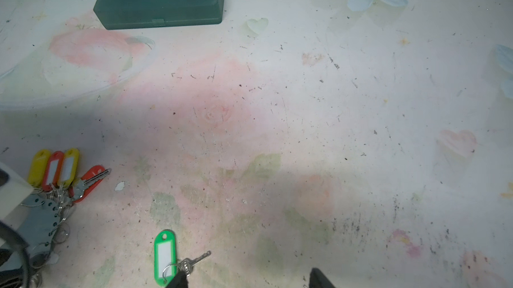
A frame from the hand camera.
For the fingertips to be even with the red tag at [53, 168], the arm must advance fifteen centimetres.
Distance from the claw tips to the green tag at [164, 242] is estimated at fourteen centimetres.
From the end effector fingertips to the silver key at [187, 264] it is twelve centimetres.
The red tag at [53, 168] is positioned to the gripper's left.
